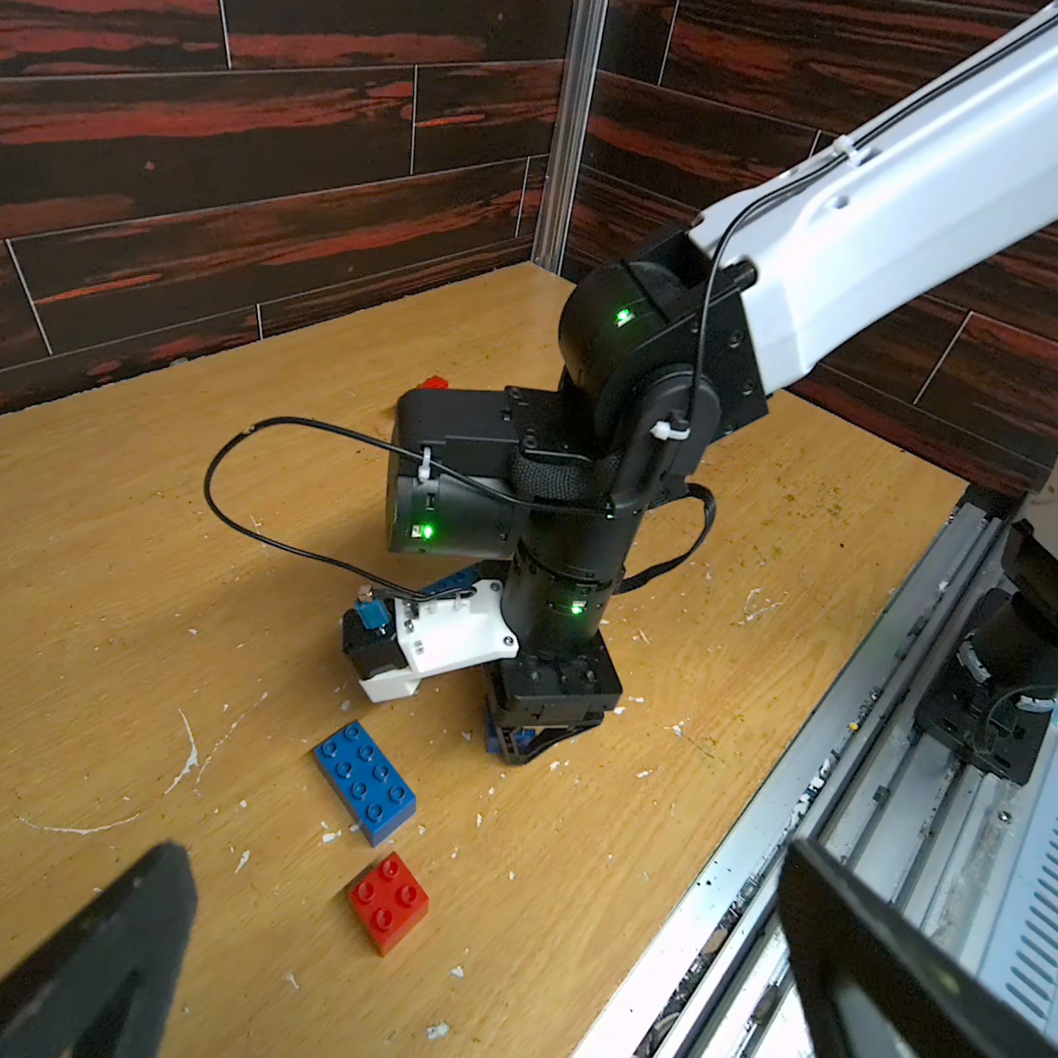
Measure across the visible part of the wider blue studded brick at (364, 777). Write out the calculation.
Real span ≈ 6.6 cm
Edge pixels: (334, 733), (398, 827)
Span in the image = √((398 - 334)² + (827 - 733)²) = 114 px
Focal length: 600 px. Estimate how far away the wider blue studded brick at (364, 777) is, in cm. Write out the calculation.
Distance = focal length × real span / span in the image = 600 × 6.6 / 114 = 34.7 cm
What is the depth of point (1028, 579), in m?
0.405
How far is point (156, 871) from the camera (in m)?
0.085
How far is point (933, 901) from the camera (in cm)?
35.8
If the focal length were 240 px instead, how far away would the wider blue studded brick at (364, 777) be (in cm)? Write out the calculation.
Distance = focal length × real span / span in the image = 240 × 6.6 / 114 = 13.9 cm
